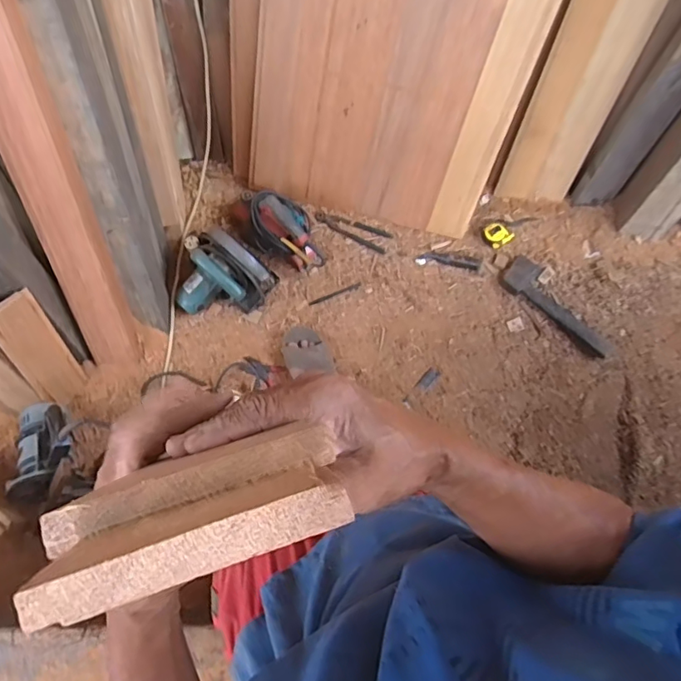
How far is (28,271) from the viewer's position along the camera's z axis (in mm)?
1034

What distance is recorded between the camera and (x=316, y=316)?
1.369m

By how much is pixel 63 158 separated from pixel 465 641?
96.2cm

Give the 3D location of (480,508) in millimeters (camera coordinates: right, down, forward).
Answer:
(94, 113, 372)

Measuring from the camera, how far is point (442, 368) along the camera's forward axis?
136.4 centimetres

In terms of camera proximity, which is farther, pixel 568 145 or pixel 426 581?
pixel 568 145

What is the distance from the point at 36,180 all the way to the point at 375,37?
755mm

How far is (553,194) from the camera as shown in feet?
4.870

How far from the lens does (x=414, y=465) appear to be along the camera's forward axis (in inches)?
12.77

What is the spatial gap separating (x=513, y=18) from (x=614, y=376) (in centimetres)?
86.8

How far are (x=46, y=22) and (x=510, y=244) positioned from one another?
3.893 feet

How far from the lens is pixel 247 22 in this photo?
1.164 m

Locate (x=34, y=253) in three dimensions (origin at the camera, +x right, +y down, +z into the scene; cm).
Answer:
(-63.4, -18.3, 104.8)

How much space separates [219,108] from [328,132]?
13.49 inches

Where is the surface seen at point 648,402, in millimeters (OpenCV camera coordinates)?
(757, 150, 1373)

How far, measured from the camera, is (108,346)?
1220 millimetres

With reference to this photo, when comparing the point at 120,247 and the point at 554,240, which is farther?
the point at 554,240

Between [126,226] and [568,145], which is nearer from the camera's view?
[126,226]

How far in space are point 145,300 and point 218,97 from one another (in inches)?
24.32

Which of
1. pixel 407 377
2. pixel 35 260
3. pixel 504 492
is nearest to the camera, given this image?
pixel 504 492

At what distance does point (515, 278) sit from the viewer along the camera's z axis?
142.4 cm

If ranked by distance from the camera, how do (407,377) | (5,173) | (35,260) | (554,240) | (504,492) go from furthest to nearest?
(554,240), (407,377), (35,260), (5,173), (504,492)

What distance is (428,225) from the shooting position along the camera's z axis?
1436 millimetres
